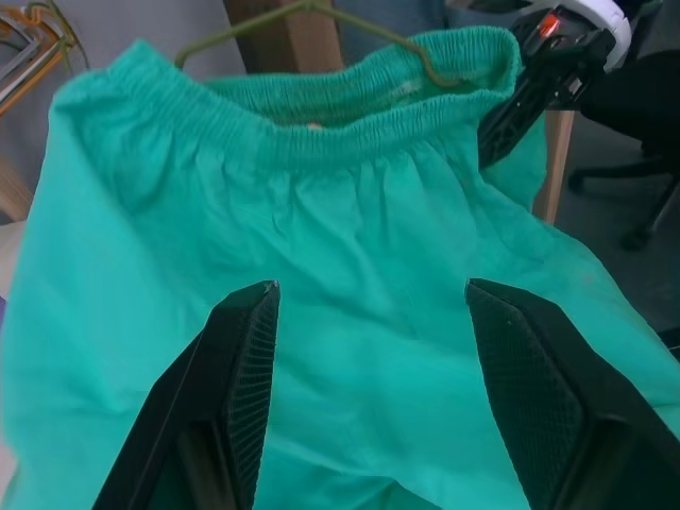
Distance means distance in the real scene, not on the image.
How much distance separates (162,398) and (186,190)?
0.141 metres

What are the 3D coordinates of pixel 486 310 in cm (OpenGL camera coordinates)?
(3.3, -1.2, -9.5)

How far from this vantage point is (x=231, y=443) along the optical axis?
0.211 ft

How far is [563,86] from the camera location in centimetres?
25.3

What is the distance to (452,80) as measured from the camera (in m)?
0.217

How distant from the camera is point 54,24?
0.587 meters

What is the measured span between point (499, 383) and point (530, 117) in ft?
0.659

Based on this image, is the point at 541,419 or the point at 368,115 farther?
the point at 368,115

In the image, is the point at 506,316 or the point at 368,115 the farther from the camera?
the point at 368,115

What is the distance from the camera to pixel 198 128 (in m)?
0.183

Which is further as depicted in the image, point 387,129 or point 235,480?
point 387,129

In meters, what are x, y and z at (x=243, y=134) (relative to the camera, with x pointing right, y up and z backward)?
(-0.044, 0.055, -0.186)

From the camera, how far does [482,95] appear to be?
0.675 ft

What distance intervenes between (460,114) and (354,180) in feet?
0.206

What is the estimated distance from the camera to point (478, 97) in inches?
8.10

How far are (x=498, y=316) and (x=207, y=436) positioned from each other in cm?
6.0

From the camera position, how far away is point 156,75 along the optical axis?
0.170m

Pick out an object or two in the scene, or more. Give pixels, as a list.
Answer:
- wire hanger (360, 23)
